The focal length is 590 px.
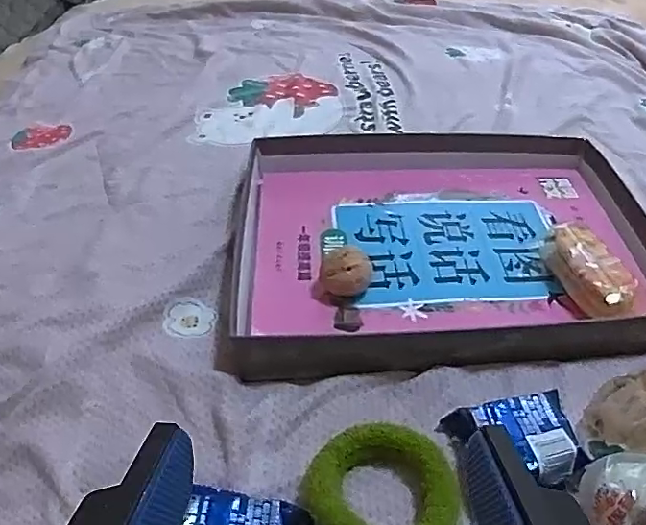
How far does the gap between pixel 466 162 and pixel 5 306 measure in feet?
1.29

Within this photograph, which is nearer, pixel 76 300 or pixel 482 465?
pixel 482 465

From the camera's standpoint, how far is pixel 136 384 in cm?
32.8

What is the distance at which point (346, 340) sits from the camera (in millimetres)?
329

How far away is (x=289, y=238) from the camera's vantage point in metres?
0.44

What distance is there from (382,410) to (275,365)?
0.218 feet

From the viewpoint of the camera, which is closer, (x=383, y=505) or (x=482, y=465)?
(x=482, y=465)

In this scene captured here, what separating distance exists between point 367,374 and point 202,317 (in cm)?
11.2

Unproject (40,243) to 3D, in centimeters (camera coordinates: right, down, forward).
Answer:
(-22.3, -1.6, 43.2)

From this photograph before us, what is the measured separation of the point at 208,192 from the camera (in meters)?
0.49

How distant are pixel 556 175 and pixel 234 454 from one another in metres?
0.37

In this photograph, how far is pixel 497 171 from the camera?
50.5 centimetres

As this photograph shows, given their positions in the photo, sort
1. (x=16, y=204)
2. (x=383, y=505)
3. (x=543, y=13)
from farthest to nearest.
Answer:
1. (x=543, y=13)
2. (x=16, y=204)
3. (x=383, y=505)

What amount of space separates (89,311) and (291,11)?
65.7cm

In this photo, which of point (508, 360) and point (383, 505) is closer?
point (383, 505)

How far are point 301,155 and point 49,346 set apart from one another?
0.27 meters

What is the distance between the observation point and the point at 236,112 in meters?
0.59

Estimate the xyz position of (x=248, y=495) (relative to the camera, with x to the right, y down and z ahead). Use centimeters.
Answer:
(-3.7, 11.5, 27.6)

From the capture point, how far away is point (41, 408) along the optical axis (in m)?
0.31

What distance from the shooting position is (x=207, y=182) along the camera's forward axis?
1.629ft

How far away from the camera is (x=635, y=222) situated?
1.379ft

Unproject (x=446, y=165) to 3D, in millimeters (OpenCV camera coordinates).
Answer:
(108, -85, 508)

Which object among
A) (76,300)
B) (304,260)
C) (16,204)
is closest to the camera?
(76,300)
